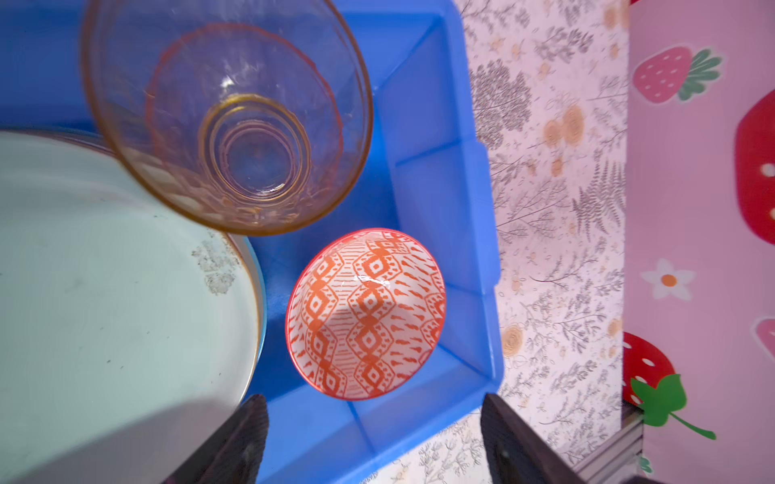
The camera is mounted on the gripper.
Tell me if the tool tip is pointed at the blue plastic bin at [421, 192] with no more than 3.4 centimetres of miss. (yes/no)
=> No
What's the depth of the blue plastic bin at [421, 192] in this frame?
=> Approximately 21.2 centimetres
Estimate how far the orange-patterned bowl at [367, 305] sits to the left or right of the gripper tips.
=> 0.5 centimetres to the left
